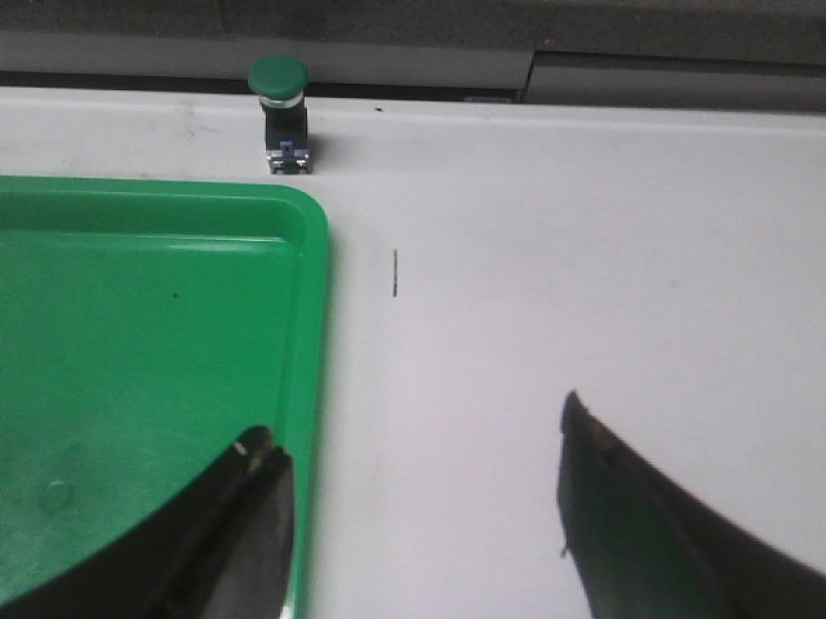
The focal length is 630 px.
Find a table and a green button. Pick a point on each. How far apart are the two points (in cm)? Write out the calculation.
Table: at (581, 258), depth ≈ 43.5 cm
Green button: at (280, 111), depth ≈ 41.4 cm
Offset across the image ≈ 22.2 cm
Depth offset = 43.5 - 41.4 = 2.1 cm
Total distance = √(offset across the image² + depth offset²) = √(22.2² + 2.1²) = 22.3 cm
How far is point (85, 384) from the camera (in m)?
0.36
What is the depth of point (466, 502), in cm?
34.0
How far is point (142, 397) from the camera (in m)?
0.36
